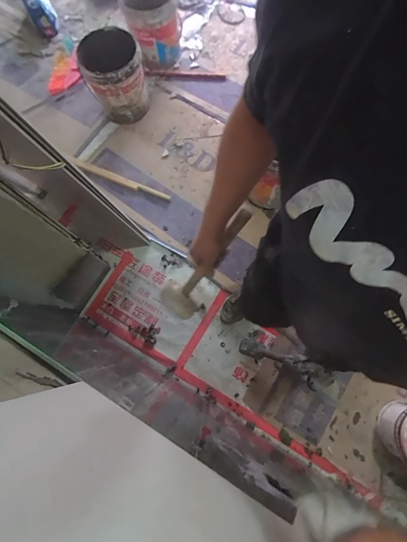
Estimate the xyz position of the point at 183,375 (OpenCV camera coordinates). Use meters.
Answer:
(-0.092, 0.473, 1.332)

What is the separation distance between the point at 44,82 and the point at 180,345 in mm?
1785

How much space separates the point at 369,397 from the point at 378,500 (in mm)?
420

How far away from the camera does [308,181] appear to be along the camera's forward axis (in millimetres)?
241

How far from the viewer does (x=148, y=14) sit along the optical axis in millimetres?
1436

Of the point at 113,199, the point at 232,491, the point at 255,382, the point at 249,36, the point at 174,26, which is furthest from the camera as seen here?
the point at 249,36

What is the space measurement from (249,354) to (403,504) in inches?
34.06

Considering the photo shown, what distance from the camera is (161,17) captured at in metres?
1.471

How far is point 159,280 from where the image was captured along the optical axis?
1465 mm

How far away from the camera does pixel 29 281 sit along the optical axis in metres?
0.985

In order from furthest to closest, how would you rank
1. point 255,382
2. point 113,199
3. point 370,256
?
point 113,199
point 255,382
point 370,256

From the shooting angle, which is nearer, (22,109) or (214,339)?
(214,339)

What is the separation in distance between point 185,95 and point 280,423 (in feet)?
6.000

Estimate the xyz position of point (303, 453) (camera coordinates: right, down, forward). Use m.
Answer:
(0.421, 0.771, 1.240)

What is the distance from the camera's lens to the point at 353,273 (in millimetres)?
266

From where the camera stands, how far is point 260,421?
1279mm

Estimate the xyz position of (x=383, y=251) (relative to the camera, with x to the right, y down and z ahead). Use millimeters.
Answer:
(140, -15, 228)

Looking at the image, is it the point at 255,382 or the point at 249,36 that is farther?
the point at 249,36

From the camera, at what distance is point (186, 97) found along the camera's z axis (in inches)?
68.84

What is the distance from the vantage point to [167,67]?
5.743 feet

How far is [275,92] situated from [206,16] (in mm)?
2154

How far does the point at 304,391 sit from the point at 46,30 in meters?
2.469
